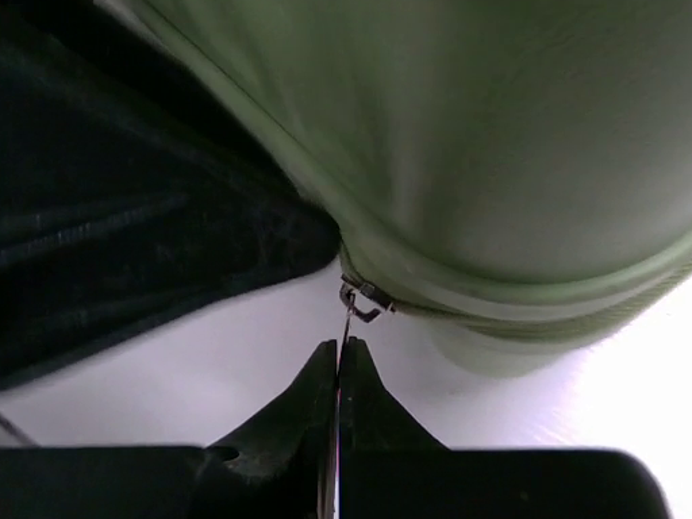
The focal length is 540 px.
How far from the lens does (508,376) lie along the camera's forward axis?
227mm

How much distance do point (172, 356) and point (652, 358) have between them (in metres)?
0.22

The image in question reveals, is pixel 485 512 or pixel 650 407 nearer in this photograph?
pixel 485 512

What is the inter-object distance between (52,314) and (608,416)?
20.5 cm

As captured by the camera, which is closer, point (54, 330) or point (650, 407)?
point (54, 330)

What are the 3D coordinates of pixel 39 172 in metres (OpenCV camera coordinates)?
(-0.051, -0.014, 0.090)

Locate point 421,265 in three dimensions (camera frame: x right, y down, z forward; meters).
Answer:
(0.017, 0.001, 0.124)

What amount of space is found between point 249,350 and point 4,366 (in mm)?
171

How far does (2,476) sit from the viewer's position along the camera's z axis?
0.108ft

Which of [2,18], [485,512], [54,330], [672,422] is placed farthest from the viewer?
[672,422]

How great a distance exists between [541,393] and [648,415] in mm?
42

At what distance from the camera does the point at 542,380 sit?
0.22 metres

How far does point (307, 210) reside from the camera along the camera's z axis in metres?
0.11

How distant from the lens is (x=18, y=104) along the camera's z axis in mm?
83

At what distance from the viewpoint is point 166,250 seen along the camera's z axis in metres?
0.10

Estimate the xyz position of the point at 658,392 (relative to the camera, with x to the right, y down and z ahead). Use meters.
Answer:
(0.128, 0.054, 0.211)

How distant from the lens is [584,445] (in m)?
0.21

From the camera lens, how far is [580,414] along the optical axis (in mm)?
216

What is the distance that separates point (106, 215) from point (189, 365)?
0.614 ft

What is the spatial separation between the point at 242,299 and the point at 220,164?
18.2 cm

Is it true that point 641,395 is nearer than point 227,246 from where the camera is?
No

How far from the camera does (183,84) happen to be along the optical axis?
9.8 cm

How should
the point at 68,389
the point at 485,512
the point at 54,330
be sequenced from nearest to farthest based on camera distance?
the point at 485,512
the point at 54,330
the point at 68,389
